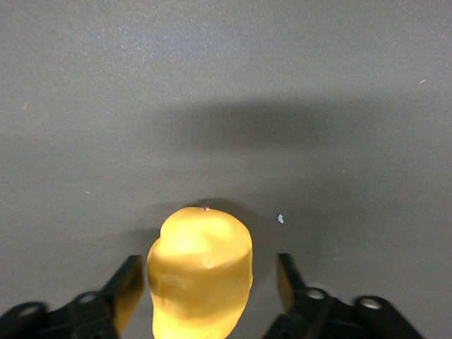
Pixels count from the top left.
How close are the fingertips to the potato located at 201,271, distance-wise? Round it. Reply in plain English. From the end effector fingertips to the potato located at 201,271 it is 0.04 m.
